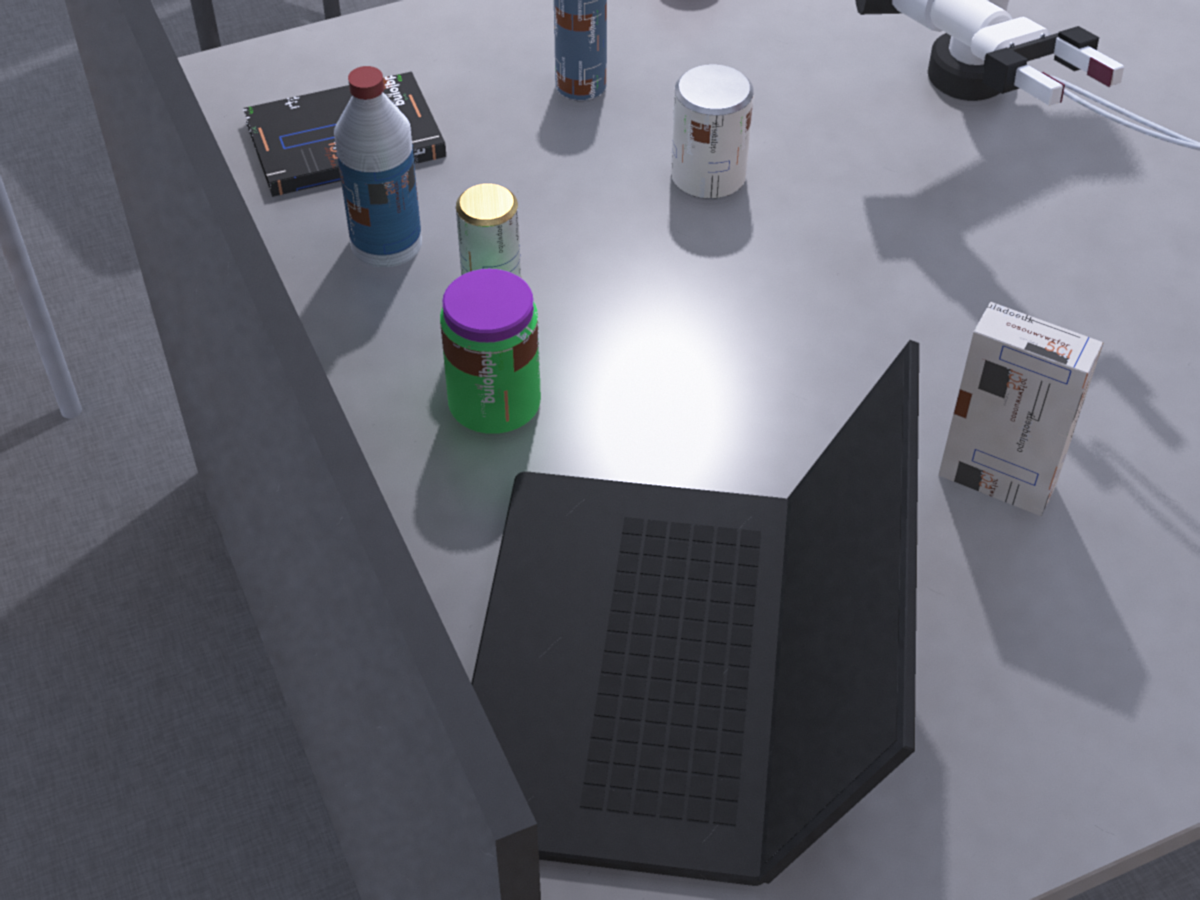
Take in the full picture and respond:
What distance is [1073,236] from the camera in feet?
5.263

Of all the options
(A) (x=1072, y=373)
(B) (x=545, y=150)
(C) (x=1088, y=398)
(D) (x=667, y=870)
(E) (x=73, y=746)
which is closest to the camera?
(D) (x=667, y=870)

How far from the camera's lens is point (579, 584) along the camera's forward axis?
132.6 centimetres

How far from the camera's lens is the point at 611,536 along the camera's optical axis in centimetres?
135.6

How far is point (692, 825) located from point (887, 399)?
13.28 inches

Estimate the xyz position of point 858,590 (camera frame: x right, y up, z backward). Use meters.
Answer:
(0.178, -0.097, -1.162)

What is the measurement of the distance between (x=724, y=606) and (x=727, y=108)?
50.0 cm

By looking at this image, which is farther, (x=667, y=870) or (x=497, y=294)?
(x=497, y=294)

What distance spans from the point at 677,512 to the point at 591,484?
76 mm

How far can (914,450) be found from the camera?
3.807 feet

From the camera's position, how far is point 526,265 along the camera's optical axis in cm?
157.6

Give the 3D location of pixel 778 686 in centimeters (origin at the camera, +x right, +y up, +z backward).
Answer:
(13.3, -17.6, -125.4)

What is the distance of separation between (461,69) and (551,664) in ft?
2.471

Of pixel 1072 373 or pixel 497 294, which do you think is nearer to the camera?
pixel 1072 373

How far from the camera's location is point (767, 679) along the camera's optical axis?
1269mm

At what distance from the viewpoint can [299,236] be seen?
1601mm

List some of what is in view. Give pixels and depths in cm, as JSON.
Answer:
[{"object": "laptop", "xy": [709, 653], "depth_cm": 128.3}, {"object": "bottle", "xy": [377, 174], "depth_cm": 148.9}]

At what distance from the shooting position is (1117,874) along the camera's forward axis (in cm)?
120.7
